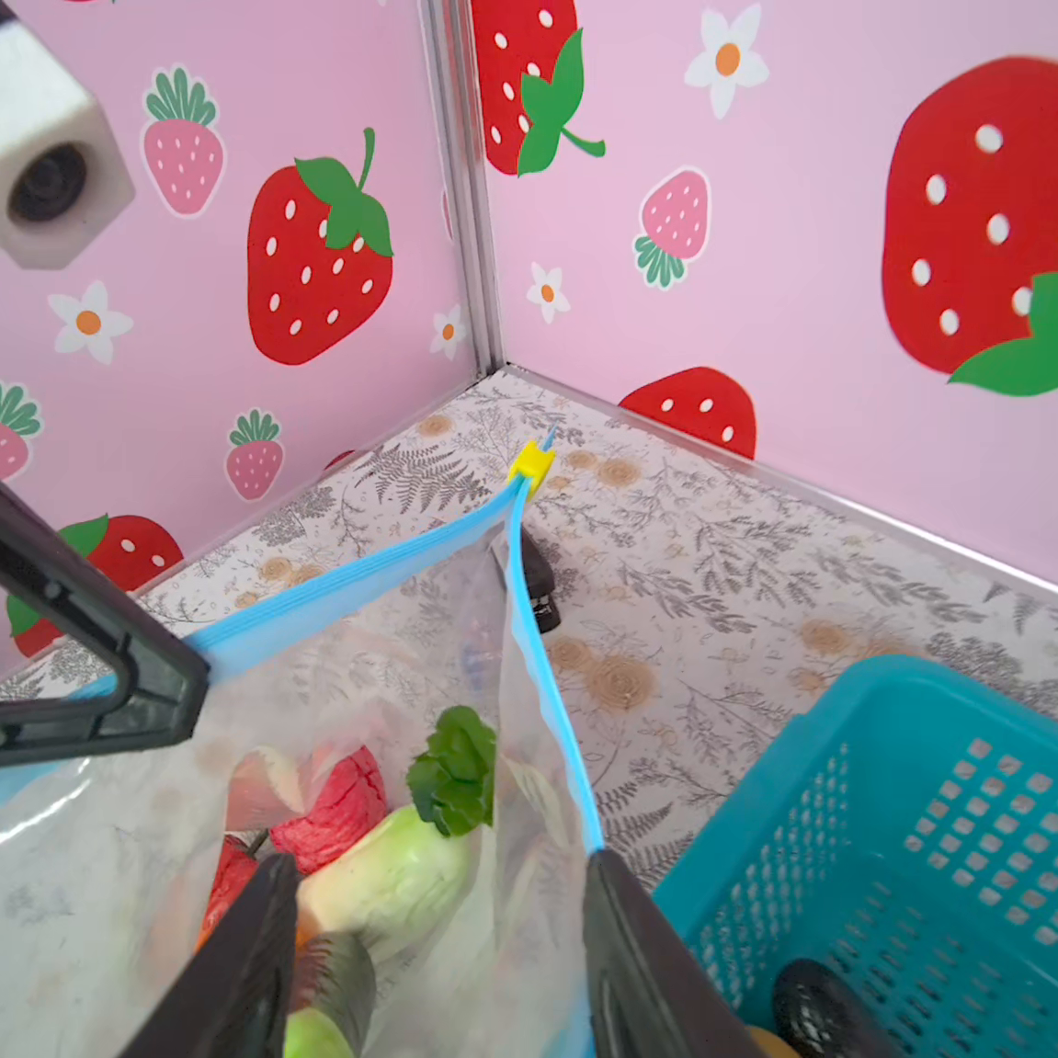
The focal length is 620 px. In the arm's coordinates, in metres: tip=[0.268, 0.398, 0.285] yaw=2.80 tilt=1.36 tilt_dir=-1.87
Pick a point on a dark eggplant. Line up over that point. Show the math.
Dark eggplant: at (827, 1024)
Spot straight below the gripper: below the image
Error right in the image ≈ 0.127 m
Error up in the image ≈ 0.038 m
Image right, in the arm's axes = (cos(yaw), sin(yaw)) = (cos(2.80), sin(2.80)) = (-0.942, 0.335)
Image up, in the arm's axes = (-sin(yaw), cos(yaw)) = (-0.335, -0.942)
Move = error right × image right + error up × image up = 0.127 × (-0.942, 0.335) + 0.038 × (-0.335, -0.942) = (-0.132, 0.007) m
Goal = tip + move = (0.268, 0.398) + (-0.132, 0.007) = (0.136, 0.405) m
Length of the move = √((-0.132)² + 0.007²) = 0.132 m
Lined up before the move (within 0.02 m)? 0.132 ≥ 0.02, so no
